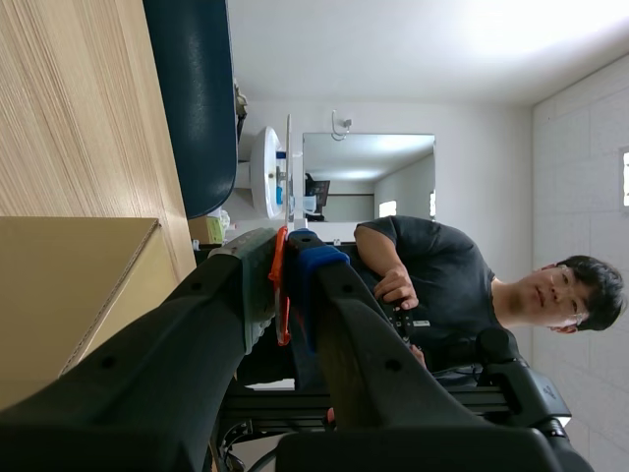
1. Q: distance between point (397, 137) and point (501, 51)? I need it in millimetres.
862
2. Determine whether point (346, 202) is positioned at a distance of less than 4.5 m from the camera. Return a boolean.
True
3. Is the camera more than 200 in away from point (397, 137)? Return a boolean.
False
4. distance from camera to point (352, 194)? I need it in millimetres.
3091
